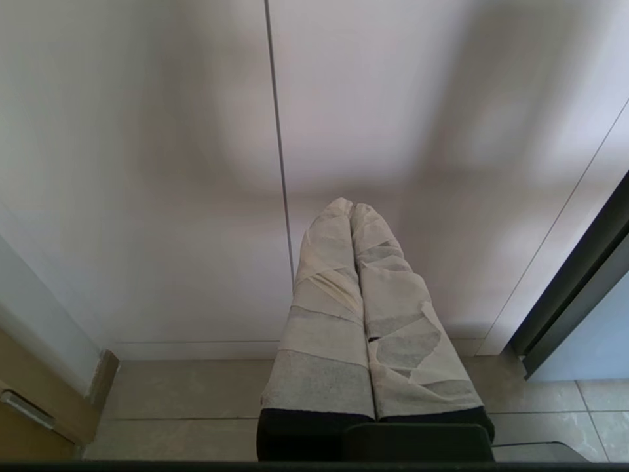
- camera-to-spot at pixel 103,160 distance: 23.4 inches
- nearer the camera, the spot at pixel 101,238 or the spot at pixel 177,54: The spot at pixel 177,54
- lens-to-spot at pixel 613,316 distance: 31.9 inches
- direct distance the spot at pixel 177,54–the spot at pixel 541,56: 16.7 inches
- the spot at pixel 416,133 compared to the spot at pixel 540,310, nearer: The spot at pixel 416,133
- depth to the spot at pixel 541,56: 19.8 inches
